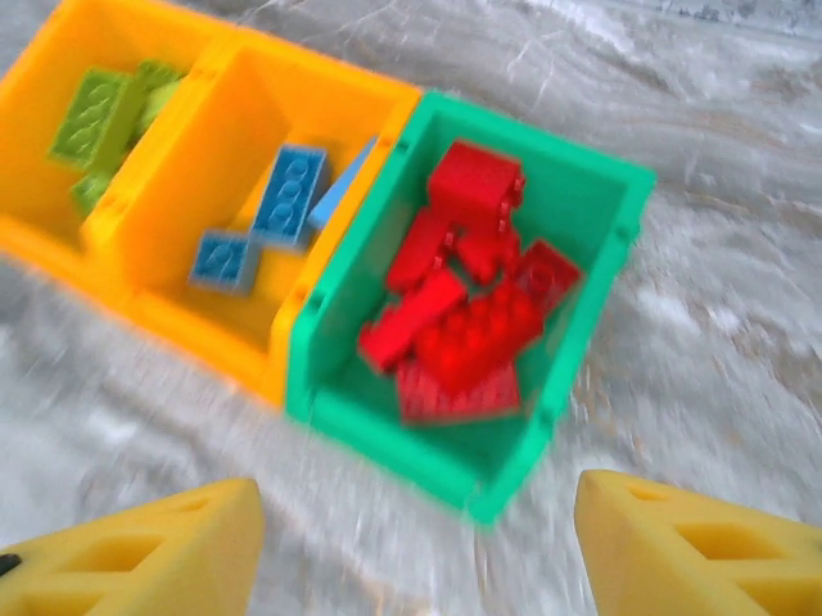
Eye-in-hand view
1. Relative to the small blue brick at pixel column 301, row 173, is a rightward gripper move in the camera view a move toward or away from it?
away from
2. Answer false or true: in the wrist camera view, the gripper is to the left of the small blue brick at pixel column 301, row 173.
false
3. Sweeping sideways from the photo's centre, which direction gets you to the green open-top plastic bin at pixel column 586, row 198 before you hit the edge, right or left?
right
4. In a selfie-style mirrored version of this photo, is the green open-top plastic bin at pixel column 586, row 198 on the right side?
no
